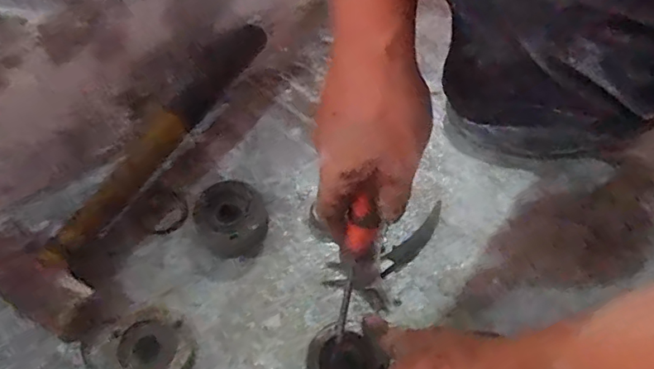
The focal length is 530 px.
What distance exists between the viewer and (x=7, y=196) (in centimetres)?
49.9

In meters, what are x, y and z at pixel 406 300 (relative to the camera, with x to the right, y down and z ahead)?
(0.073, 0.107, 0.487)

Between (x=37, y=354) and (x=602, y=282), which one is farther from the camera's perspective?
(x=602, y=282)

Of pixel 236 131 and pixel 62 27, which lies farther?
pixel 236 131

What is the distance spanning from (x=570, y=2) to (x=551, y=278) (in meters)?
0.332

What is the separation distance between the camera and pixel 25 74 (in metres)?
0.466

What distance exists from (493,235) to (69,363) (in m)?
0.397

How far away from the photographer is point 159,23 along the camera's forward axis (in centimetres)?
52.6

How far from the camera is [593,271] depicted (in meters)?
0.505

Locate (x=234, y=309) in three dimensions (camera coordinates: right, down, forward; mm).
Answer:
(-82, 111, 474)

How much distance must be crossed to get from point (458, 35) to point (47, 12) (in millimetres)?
376

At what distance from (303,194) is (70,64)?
0.249 m

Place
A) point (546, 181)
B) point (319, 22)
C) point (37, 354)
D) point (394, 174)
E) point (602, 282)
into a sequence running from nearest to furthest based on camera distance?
point (394, 174) → point (37, 354) → point (602, 282) → point (546, 181) → point (319, 22)

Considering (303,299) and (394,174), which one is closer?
(394,174)

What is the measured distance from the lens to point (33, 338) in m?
0.444

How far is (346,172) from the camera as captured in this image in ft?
1.065

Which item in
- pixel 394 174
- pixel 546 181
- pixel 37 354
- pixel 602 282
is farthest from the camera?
pixel 546 181

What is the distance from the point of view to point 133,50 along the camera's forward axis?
0.519 meters

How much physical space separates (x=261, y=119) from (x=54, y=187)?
219 mm

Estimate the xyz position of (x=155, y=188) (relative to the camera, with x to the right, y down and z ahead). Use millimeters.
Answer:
(-171, 4, 531)

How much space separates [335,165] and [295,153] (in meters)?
0.250

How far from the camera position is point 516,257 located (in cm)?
51.3

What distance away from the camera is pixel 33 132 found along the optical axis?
1.619 ft
